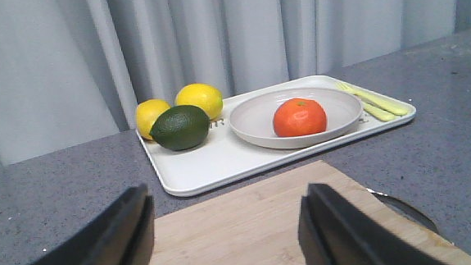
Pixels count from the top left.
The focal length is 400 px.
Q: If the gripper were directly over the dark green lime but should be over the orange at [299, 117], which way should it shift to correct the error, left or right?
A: right
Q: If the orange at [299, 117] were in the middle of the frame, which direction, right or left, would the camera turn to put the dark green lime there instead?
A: left
